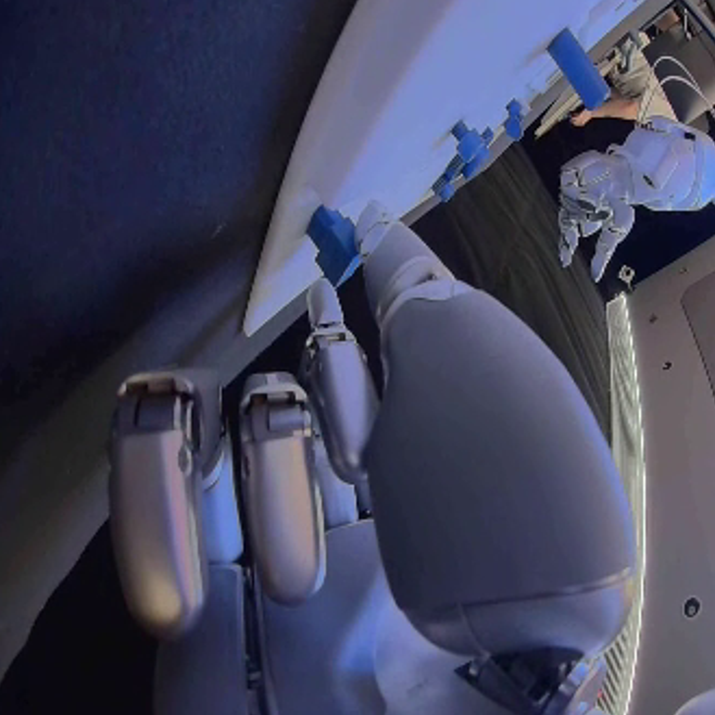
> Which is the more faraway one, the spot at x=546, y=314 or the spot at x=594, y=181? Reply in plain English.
The spot at x=546, y=314 is deeper.
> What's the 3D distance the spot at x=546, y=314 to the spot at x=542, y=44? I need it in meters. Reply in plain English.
Close to 1.547m.
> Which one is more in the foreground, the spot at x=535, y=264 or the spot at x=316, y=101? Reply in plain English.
That's the spot at x=316, y=101.
